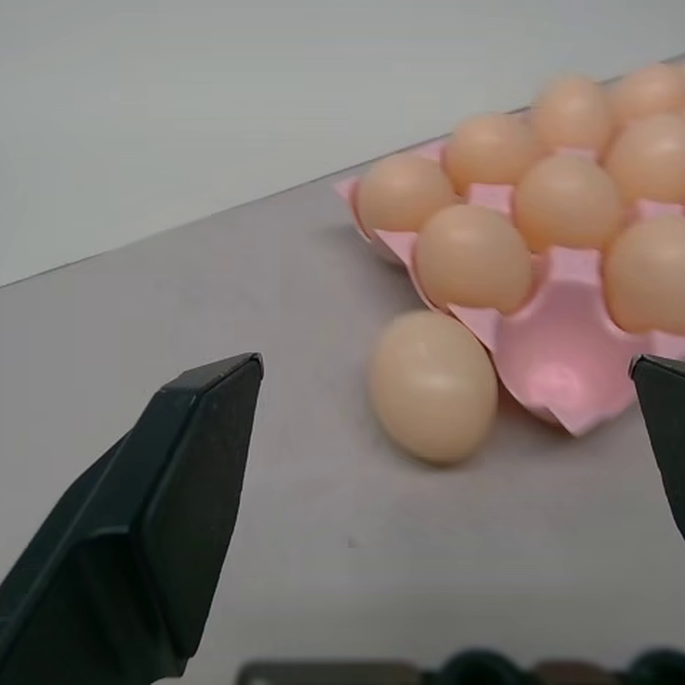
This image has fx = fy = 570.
Query: For my lab report, what is the width of the single loose egg at (433, 386)? I need it in centimeters. Answer in a sentence.
Result: The breadth of the single loose egg at (433, 386) is about 4.5 cm.
Query: What's nearer the camera in this picture, the single loose egg at (433, 386) or the corner cup at (571, 351)? Answer in a sentence.
Result: The single loose egg at (433, 386) and the corner cup at (571, 351) differ in depth, and the closer of them is the single loose egg.
